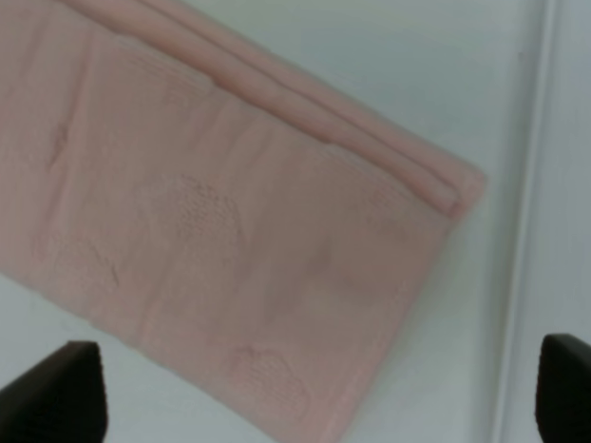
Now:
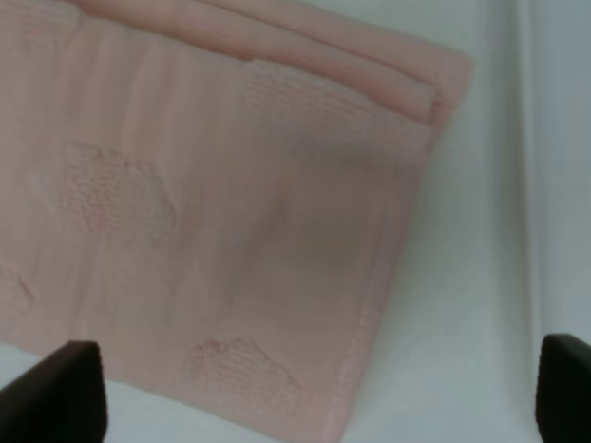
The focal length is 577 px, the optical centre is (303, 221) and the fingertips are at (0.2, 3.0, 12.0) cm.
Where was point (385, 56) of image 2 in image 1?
[423, 160]
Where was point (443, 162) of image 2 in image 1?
[452, 248]
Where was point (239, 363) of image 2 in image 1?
[266, 370]
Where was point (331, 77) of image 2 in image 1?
[383, 168]
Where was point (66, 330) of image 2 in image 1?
[137, 315]
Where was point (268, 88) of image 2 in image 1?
[337, 166]
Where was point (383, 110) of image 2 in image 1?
[417, 200]
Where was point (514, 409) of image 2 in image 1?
out of view
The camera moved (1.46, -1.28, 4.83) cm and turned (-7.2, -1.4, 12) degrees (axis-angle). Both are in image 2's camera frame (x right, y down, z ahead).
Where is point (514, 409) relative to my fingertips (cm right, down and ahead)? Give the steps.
In image 1: out of view, so can't triangulate
Depth ≈ 20.0 cm
Right of the camera ≈ 7.2 cm
Down from the camera ≈ 6.4 cm
Offset = (right, down, depth) - fingertips = (7.2, 6.4, 20.0) - (0.2, 3.0, 12.0) = (7.0, 3.4, 8.0) cm
Between the fingers? no
